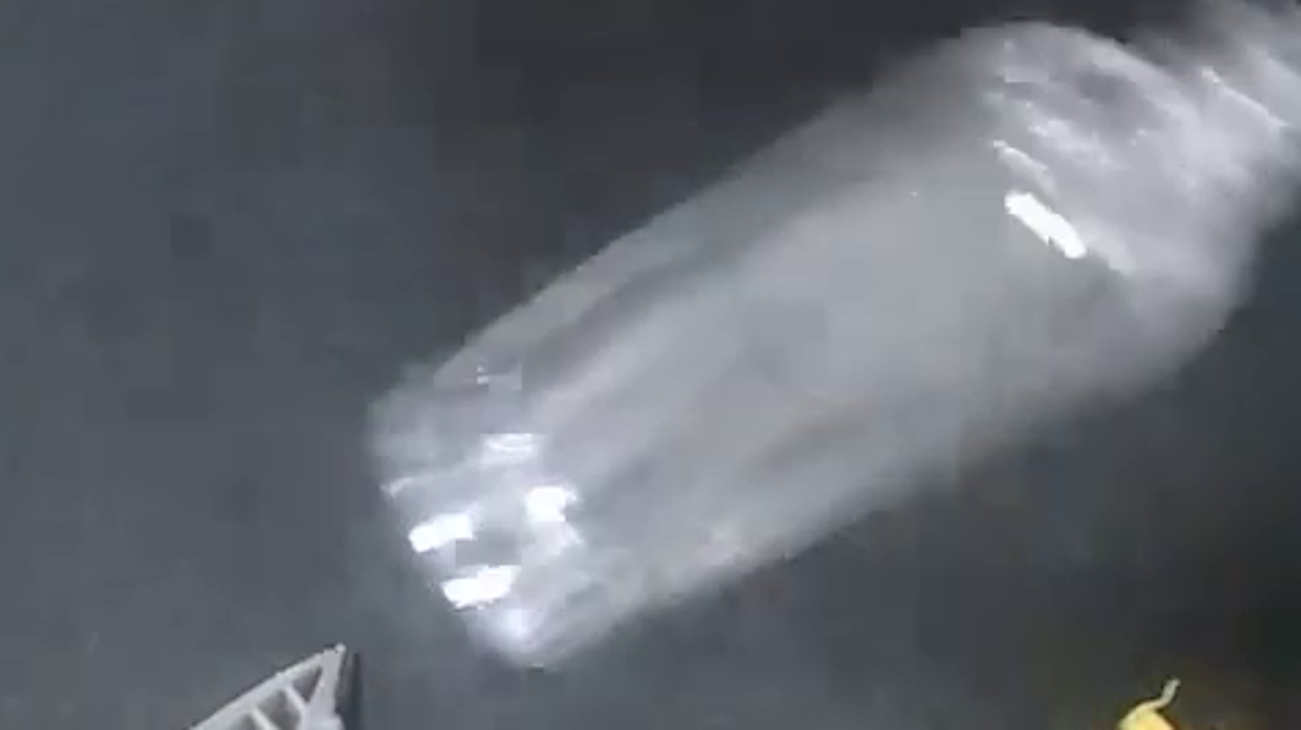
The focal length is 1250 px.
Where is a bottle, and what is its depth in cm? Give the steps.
Location: (994, 245)
Opposite edges: (805, 126), (966, 463)
Size in the image = √((966 − 805)² + (463 − 126)²) = 373 px
Actual size ≈ 5.3 cm
Distance = focal length × actual size ÷ size in the image = 1250 × 5.3 ÷ 373 = 17.8 cm
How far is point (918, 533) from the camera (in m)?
0.18
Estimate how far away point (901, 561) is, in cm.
18.6
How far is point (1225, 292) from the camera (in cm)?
16.8
